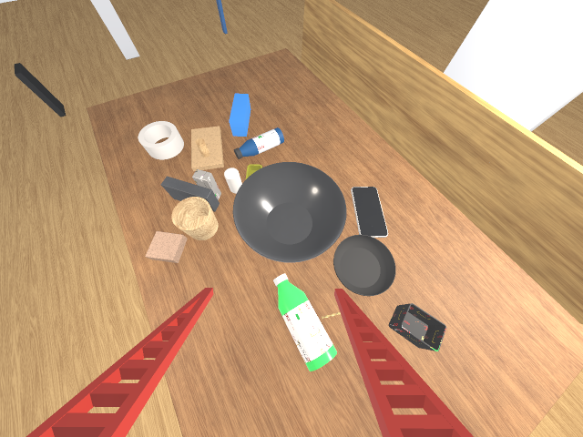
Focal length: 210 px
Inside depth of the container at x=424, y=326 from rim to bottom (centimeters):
5.4cm
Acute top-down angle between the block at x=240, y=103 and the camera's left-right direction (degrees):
89°
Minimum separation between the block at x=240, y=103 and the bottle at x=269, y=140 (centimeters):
4.9cm
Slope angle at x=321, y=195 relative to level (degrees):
50°
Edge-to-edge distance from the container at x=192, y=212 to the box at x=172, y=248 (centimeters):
0.8cm
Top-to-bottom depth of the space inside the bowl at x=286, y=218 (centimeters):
8.6cm
